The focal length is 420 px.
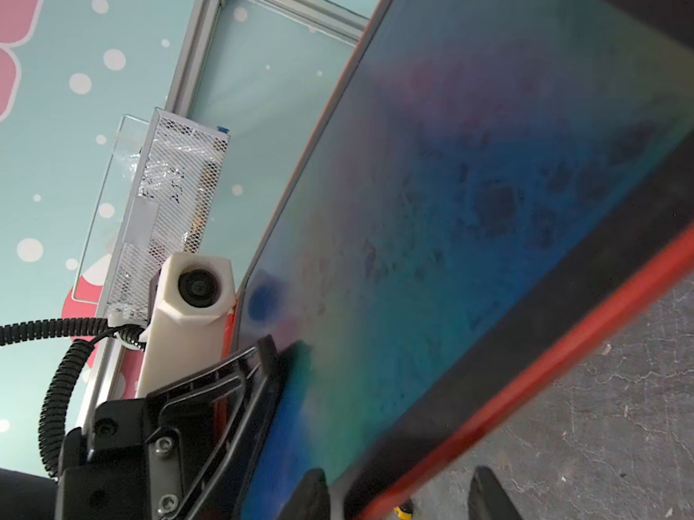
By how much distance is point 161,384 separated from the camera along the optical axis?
0.217 metres

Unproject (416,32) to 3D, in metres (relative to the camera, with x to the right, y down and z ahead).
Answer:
(0.022, -0.064, 0.126)

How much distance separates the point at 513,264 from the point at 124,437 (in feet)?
0.568

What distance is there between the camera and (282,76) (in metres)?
0.697

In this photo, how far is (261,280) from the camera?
0.212 m

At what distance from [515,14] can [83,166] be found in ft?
2.321

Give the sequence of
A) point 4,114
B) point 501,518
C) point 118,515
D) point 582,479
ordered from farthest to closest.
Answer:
1. point 4,114
2. point 582,479
3. point 118,515
4. point 501,518

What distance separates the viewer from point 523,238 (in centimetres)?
7.3

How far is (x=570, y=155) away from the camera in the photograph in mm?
67

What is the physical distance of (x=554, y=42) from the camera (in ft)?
0.246

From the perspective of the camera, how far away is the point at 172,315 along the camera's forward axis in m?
0.227

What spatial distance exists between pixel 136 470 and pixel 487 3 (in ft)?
0.646

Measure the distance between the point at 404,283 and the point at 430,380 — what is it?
25mm

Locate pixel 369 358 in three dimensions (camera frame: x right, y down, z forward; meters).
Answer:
(0.006, 0.024, 0.110)

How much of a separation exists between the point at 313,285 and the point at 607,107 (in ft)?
0.359

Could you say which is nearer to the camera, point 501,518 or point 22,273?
point 501,518

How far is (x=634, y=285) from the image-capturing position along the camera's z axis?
0.176ft

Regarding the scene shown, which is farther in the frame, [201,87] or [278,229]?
[201,87]

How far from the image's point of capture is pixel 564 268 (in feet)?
0.210

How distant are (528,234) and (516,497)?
32.2cm

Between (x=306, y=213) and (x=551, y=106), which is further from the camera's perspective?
(x=306, y=213)

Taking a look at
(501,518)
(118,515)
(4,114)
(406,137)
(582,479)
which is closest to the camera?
(501,518)

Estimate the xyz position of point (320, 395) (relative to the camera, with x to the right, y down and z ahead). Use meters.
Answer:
(-0.007, 0.038, 0.128)
